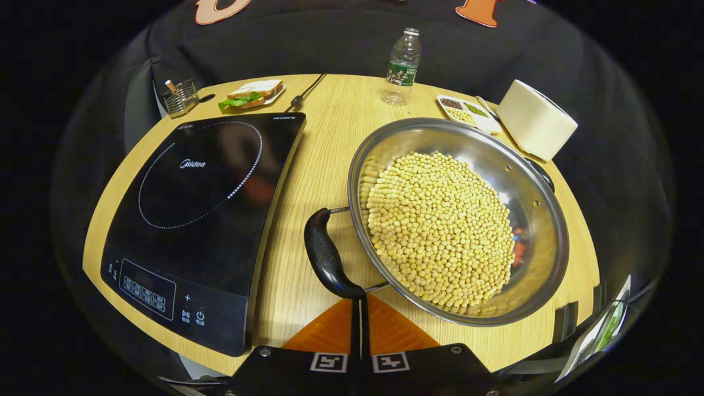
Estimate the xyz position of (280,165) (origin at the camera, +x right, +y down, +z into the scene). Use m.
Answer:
(-0.076, -0.041, 0.215)

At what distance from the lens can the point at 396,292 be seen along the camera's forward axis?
18.4cm

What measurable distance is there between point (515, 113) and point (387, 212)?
1.505ft

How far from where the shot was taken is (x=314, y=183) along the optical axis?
0.261 meters

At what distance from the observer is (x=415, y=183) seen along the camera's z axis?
0.830 ft

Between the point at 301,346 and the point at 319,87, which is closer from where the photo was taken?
the point at 301,346

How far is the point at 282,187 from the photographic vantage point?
25.4cm

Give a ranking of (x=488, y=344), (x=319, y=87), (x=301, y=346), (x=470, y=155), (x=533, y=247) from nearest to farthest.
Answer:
(x=301, y=346) < (x=488, y=344) < (x=533, y=247) < (x=470, y=155) < (x=319, y=87)

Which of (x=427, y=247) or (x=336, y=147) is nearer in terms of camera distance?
(x=427, y=247)

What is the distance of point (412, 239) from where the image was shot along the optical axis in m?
0.206

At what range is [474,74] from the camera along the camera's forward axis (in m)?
0.500

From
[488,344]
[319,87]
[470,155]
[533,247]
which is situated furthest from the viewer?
[319,87]

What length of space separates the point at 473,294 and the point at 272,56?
2.710 feet

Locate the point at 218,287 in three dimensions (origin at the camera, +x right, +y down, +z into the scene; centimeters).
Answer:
(-10.9, 8.1, 13.1)

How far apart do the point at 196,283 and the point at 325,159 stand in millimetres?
238

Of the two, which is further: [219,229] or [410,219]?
[410,219]

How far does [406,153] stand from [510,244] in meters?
0.197

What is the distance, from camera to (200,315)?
112mm

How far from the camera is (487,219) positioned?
0.227 m

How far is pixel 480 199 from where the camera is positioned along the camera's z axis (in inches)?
9.66

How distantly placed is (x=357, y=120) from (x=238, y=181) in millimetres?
255

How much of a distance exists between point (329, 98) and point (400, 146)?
0.262 m

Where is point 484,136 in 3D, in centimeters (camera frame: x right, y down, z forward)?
(18.8, -10.3, 24.7)
